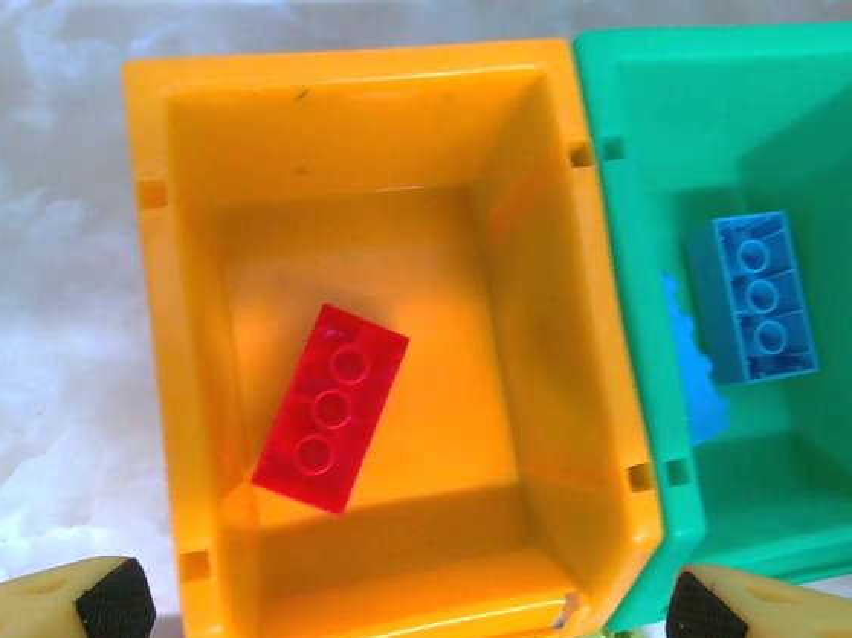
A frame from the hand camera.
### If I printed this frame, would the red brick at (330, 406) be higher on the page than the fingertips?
yes

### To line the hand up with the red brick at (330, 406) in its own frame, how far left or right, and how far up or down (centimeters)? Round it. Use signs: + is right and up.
[-3, -3]

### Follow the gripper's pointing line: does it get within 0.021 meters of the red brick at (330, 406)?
no

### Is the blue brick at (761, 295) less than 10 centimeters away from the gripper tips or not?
no

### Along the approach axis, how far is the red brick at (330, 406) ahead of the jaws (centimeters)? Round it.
11

